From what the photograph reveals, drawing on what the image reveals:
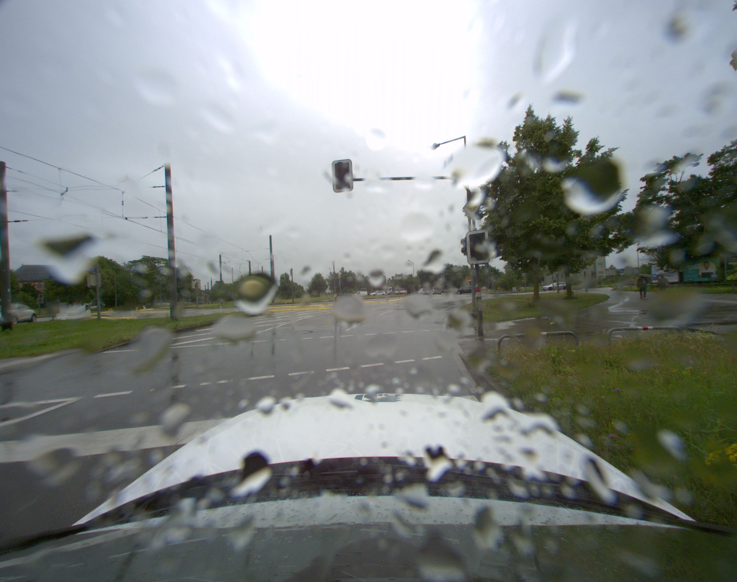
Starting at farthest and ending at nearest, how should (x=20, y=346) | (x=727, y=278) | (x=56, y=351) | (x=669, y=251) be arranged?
(x=669, y=251) > (x=727, y=278) > (x=20, y=346) > (x=56, y=351)

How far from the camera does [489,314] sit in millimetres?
13409

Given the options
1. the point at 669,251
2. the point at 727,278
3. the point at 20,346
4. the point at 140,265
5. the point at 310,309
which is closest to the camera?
the point at 20,346

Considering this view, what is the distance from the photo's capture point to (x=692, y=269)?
33463 millimetres

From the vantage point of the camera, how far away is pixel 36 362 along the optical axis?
6.46 meters

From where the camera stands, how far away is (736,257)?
2907cm

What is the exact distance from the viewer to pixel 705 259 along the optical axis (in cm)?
3210

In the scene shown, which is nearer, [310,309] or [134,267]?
[310,309]

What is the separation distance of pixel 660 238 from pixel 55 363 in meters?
57.3

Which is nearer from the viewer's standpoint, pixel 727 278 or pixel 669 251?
pixel 727 278

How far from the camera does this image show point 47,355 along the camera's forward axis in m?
7.35

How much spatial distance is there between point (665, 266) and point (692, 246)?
4364 millimetres

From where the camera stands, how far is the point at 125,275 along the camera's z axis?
77194mm

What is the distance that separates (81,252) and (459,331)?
76119mm

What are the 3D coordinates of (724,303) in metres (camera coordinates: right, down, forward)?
(16.52, 0.65, 12.97)

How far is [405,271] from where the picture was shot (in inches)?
1790

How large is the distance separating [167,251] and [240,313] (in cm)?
514

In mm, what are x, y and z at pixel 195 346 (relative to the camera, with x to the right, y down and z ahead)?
(-5156, 1630, 7979)

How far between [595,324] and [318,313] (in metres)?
14.5

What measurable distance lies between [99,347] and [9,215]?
14.3 m

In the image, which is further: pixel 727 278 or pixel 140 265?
pixel 140 265

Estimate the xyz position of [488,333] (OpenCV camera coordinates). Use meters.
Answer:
(3.59, 1.37, 8.64)

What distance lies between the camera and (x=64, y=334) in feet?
40.7
